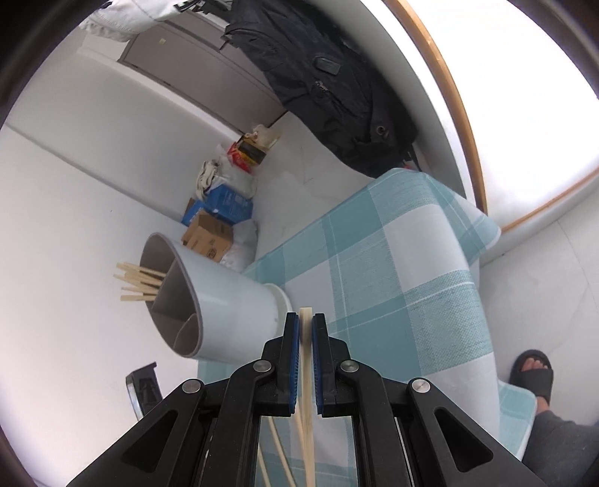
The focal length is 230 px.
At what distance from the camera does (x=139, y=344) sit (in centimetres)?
82.5

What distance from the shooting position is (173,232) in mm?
1222

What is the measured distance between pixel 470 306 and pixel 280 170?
1479 millimetres

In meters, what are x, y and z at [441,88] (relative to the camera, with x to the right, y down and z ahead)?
(0.129, -0.165, 0.145)

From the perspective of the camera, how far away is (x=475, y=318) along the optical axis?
0.132m

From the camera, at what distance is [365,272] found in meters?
0.216

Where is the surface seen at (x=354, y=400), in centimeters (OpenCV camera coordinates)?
(1.6, 4.6, 6.4)

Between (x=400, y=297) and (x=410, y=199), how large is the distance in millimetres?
99

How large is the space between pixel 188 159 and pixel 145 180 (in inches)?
19.71

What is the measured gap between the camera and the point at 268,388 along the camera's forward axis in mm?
70

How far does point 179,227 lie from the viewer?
1267 millimetres

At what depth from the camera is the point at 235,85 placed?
1.706m

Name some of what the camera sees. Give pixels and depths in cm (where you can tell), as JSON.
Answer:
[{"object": "dark jacket", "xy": [330, 75], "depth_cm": 24.2}, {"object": "wooden chopstick", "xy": [307, 360]}, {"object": "holder", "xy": [225, 300], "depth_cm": 20.1}]

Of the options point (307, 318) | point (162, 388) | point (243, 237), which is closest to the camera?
point (307, 318)

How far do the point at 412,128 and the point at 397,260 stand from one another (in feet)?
0.958

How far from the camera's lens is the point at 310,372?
11.0 cm

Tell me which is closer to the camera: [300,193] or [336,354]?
[336,354]

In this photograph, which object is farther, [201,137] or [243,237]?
[201,137]
